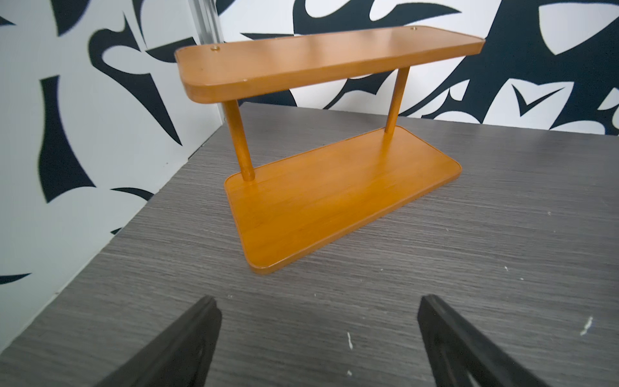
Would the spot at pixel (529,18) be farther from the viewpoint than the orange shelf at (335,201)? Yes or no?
yes
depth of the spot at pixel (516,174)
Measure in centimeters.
I'd say 30.1 centimeters.
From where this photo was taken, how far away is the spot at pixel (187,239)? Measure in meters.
It's 0.217 meters away.
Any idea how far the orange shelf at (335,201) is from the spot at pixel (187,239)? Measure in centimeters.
roughly 15.8 centimeters
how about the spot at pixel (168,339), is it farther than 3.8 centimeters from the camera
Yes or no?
yes
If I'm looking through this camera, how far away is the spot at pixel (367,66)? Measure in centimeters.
It's roughly 16.7 centimeters from the lens.
